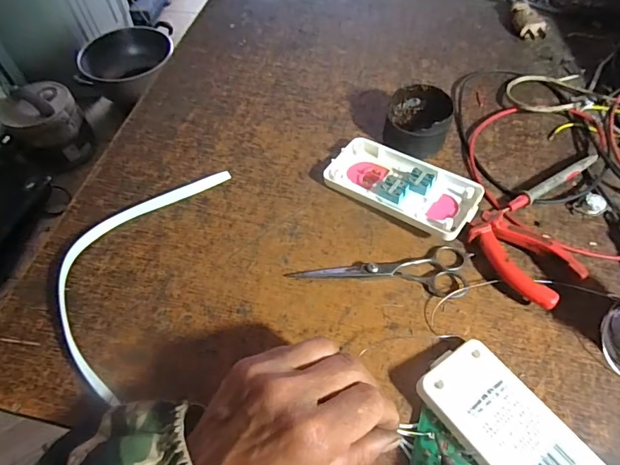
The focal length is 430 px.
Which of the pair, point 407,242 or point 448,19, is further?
point 448,19

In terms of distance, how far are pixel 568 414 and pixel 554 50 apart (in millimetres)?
413

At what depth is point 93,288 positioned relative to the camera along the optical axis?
0.328m

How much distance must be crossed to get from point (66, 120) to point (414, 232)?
132.6cm

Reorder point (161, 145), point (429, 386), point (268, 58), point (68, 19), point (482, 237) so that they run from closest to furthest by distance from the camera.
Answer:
point (429, 386) → point (482, 237) → point (161, 145) → point (268, 58) → point (68, 19)

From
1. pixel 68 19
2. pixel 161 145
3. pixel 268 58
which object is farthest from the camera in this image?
pixel 68 19

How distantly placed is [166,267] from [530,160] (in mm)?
340

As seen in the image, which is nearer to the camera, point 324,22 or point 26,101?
point 324,22

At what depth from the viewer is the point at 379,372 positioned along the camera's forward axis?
0.293 metres

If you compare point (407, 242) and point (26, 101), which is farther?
point (26, 101)

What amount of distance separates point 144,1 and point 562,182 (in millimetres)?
1980

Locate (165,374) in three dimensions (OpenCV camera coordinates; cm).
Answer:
(-9.9, 9.8, 29.1)

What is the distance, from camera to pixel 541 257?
340 millimetres

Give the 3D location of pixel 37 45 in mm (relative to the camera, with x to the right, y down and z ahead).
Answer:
(-855, -584, 1415)

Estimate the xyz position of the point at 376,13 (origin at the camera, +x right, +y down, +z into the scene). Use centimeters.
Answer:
(8.2, -26.7, 54.7)

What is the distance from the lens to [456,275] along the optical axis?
0.333m

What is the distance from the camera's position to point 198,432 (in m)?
0.231

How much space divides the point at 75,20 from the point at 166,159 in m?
1.404

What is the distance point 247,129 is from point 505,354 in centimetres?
30.2

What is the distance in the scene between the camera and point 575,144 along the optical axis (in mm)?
417

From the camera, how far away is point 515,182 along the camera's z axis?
1.277 ft

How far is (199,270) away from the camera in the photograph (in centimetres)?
33.9

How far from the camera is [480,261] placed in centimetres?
34.4
